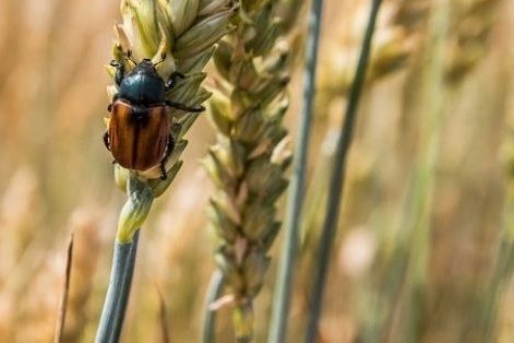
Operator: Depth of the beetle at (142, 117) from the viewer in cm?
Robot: 17.5 centimeters.
